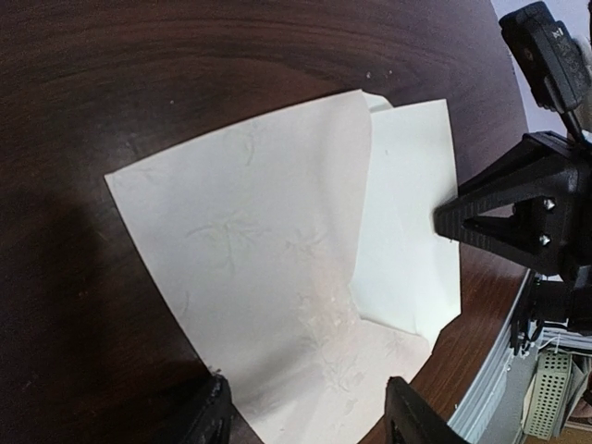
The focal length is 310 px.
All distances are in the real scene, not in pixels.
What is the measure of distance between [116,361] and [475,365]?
293mm

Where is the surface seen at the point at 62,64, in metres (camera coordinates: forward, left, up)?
(0.061, 0.069, 0.047)

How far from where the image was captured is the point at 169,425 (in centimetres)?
6.2

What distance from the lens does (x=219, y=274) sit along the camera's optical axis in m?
0.094

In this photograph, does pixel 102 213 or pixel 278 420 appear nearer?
pixel 102 213

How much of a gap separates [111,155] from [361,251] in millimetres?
102

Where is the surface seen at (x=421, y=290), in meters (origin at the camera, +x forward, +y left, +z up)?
(0.163, -0.065, -0.033)

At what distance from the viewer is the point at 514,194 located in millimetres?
132

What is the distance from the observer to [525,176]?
0.422 feet

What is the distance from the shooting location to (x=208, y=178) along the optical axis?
0.092 metres

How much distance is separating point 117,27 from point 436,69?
201 mm

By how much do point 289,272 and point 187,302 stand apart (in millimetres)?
38

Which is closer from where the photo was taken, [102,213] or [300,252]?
[102,213]

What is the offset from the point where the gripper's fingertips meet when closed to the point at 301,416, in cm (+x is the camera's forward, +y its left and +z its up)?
(2.1, 0.2, -2.4)

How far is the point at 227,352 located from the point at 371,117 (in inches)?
4.64

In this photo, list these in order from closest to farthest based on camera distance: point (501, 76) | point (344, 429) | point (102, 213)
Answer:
point (102, 213) → point (344, 429) → point (501, 76)

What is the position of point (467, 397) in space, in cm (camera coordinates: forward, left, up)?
(24.3, -15.7, -15.9)

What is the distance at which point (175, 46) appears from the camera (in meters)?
0.083

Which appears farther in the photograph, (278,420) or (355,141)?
(355,141)

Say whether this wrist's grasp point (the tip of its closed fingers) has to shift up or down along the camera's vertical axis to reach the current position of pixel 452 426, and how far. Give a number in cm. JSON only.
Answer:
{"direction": "down", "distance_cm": 12.7}

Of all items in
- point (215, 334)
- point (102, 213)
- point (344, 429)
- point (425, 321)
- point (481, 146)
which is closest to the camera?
point (102, 213)

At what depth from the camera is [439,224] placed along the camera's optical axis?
0.162 metres

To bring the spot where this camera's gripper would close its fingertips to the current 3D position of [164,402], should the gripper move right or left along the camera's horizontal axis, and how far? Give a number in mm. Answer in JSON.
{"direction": "left", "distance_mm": 45}

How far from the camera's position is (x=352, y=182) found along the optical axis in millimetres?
130

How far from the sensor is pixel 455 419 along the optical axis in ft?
0.755

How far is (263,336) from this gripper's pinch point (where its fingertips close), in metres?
0.025

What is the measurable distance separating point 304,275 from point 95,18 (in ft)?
0.375
